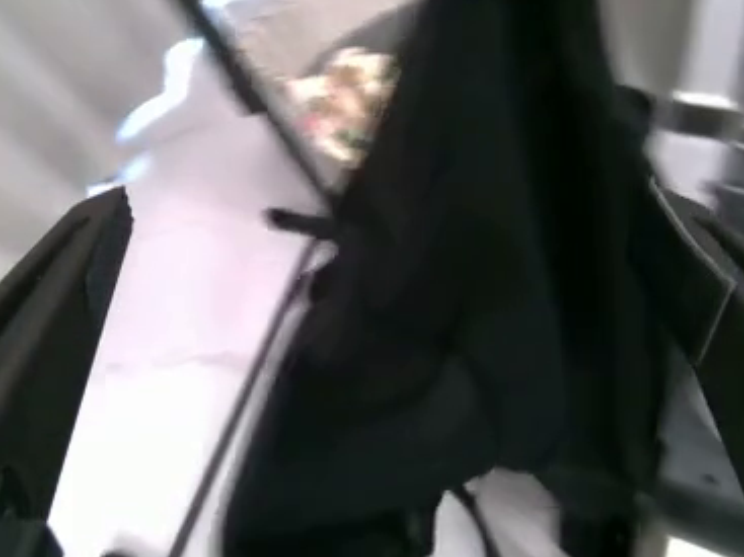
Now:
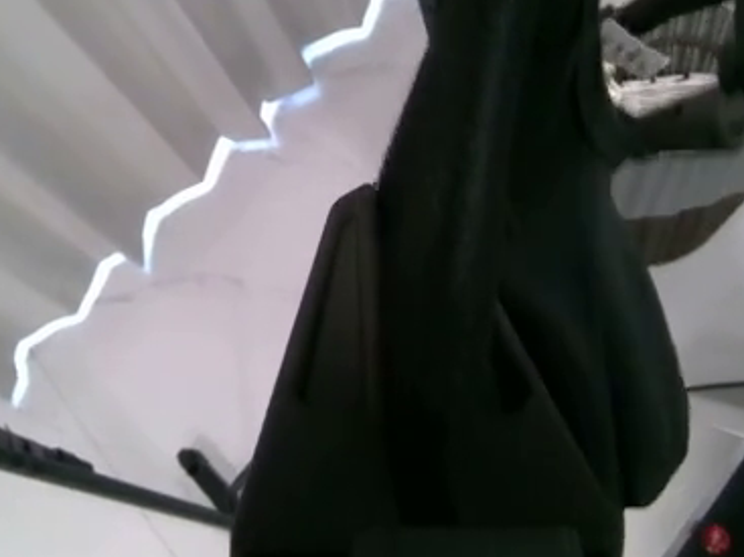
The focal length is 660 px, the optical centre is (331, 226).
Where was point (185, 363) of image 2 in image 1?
[80, 468]
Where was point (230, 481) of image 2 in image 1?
out of view
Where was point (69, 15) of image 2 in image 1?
out of view
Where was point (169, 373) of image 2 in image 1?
[66, 485]
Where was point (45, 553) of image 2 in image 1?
out of view
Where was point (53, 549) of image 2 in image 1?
out of view
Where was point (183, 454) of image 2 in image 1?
out of view
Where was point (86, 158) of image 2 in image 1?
out of view
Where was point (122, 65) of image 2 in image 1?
out of view
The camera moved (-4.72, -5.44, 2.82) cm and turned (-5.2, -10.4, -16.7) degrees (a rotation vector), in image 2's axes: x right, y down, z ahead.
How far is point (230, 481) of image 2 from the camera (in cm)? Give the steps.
In image 1: out of view, so can't triangulate
Depth by eye ≈ 118.8 cm
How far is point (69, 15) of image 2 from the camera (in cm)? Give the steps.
In image 1: out of view, so can't triangulate
Depth by eye ≈ 119.3 cm
